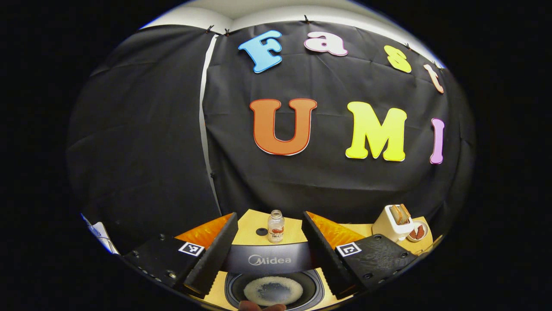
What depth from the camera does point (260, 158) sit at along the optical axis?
2.281ft

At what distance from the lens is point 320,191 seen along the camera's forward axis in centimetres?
62.6

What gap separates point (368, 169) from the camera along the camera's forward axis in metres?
0.564

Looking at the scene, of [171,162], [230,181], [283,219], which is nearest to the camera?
[283,219]

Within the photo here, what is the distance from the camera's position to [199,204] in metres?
0.697

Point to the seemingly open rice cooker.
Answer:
(271, 259)

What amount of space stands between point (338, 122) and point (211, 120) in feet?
2.179

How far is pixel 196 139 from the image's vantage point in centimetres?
66.7

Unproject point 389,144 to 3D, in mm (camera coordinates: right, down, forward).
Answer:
(553, -66, 490)

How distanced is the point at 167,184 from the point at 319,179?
0.764 metres

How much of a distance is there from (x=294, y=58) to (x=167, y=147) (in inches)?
32.09

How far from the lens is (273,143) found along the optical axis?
66.3 centimetres

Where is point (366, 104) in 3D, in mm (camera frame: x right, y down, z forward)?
(433, -279, 498)

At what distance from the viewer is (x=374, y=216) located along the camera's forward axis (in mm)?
552

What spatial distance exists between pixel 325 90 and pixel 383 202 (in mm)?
718

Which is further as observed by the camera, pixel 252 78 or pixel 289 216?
pixel 289 216

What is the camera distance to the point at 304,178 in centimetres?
64.6

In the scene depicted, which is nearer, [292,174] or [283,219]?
[283,219]
